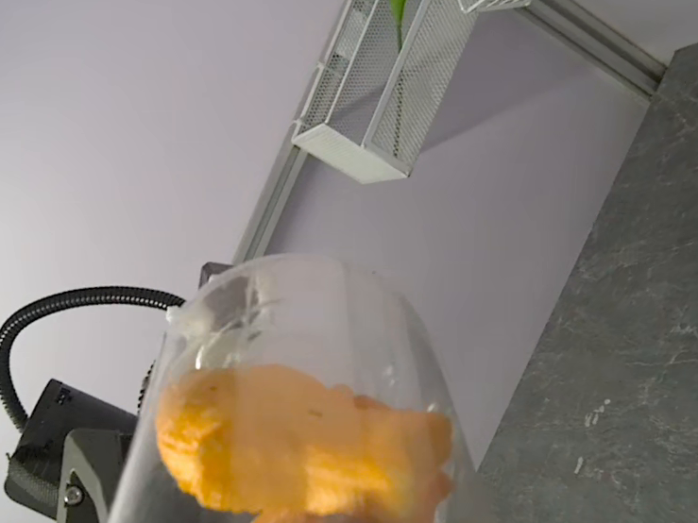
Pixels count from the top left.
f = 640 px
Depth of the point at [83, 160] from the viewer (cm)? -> The depth is 70.4 centimetres.
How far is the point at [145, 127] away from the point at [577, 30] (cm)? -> About 52.4 centimetres, straight-line.
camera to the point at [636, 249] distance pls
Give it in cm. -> Approximately 73.4 centimetres.
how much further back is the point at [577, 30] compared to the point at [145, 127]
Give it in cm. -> Around 11.2 centimetres, I think.
